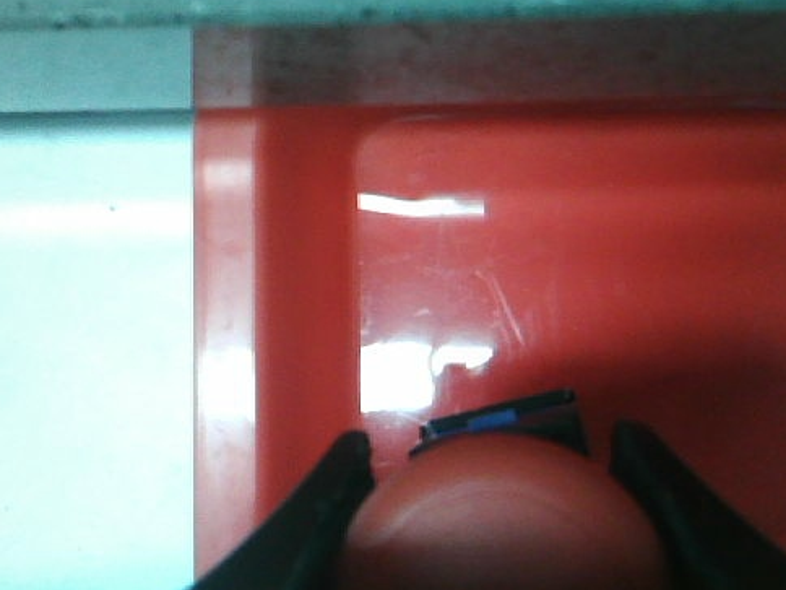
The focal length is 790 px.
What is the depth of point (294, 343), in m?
0.167
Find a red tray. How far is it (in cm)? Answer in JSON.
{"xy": [707, 275], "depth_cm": 17.7}
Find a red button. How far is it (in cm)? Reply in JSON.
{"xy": [500, 561], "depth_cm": 8.3}
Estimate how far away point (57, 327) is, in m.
0.184
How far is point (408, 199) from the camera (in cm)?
18.0
